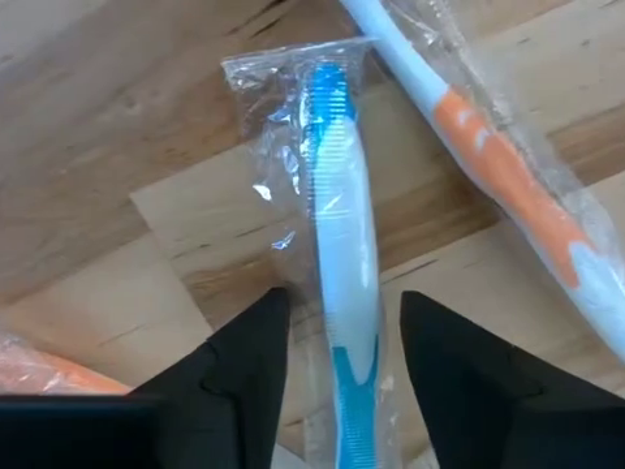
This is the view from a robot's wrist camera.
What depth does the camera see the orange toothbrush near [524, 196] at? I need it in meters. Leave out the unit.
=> 0.097
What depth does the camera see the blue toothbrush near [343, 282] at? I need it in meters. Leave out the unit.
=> 0.088
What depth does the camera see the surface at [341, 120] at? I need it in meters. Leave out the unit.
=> 0.081
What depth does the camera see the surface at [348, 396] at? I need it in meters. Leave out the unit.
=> 0.096
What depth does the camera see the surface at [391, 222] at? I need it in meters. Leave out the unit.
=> 0.100
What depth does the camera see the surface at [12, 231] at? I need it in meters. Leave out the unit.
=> 0.088
